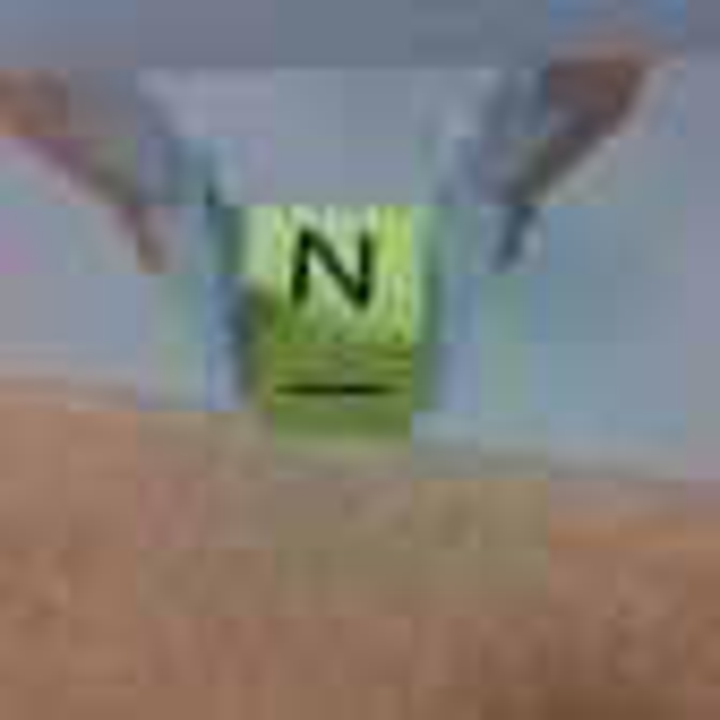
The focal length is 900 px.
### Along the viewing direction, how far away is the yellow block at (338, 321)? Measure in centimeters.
18.3 cm

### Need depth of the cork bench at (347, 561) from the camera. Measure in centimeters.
35.9 cm

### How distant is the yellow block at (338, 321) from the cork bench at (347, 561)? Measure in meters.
0.197 m

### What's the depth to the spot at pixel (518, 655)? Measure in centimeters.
32.7 cm

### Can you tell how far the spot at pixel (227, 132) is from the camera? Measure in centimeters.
32.0 cm

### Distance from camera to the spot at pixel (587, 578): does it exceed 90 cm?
no

